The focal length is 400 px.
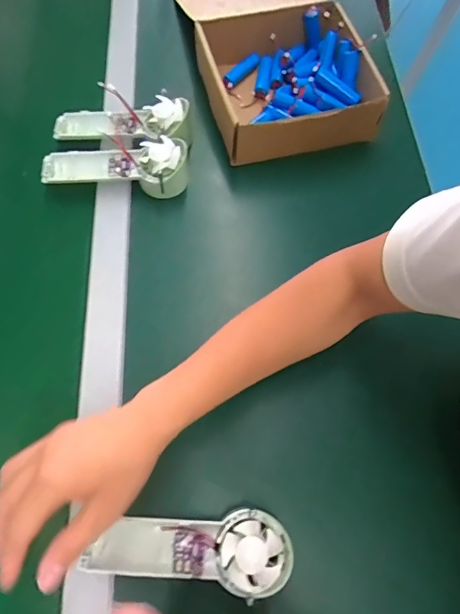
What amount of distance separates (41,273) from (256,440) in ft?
1.147

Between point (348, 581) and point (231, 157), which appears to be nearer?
point (348, 581)

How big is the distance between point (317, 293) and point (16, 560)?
12.03 inches

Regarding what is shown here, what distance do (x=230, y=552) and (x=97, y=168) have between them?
0.442 meters

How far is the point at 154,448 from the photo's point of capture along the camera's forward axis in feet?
1.032

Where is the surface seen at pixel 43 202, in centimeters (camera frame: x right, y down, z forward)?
(-24.0, -13.4, 51.5)

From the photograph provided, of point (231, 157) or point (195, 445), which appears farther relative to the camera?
point (231, 157)

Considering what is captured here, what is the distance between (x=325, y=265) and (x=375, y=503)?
0.849ft

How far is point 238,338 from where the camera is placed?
335mm

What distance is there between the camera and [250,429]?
17.35 inches

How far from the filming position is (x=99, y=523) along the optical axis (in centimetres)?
29.4

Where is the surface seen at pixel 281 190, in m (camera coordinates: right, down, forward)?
(0.069, -0.155, 0.534)

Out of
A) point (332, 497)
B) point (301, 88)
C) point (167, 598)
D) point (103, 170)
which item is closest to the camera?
point (167, 598)

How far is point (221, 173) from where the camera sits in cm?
53.2

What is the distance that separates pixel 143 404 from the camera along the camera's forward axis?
319mm

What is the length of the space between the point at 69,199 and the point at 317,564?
51.4 cm

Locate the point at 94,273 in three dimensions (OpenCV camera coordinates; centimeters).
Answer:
(-15.5, -3.8, 45.8)

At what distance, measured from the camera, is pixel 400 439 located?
0.415 meters

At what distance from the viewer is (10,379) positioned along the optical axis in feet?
1.746

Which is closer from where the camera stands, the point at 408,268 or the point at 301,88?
the point at 408,268

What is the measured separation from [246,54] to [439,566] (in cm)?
68.8

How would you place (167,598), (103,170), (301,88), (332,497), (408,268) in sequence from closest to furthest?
(408,268) < (167,598) < (332,497) < (103,170) < (301,88)

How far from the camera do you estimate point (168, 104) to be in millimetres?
517
